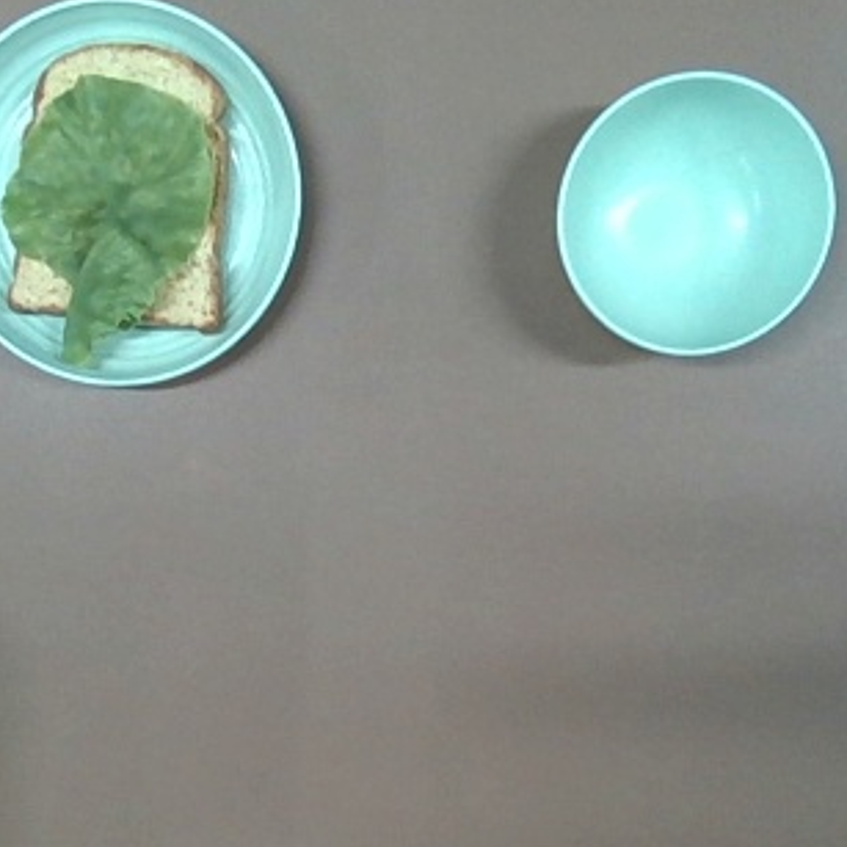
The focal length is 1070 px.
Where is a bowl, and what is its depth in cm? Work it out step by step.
Location: (699, 194)
Edge pixels: (696, 73), (696, 354)
Apparent span = 354 − 73 = 281 px
Physical span ≈ 13.7 cm
Distance = focal length × physical span / apparent span = 1070 × 13.7 / 281 = 52.2 cm
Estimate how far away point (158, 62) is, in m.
0.555
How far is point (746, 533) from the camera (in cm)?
59.9
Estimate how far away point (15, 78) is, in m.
0.567
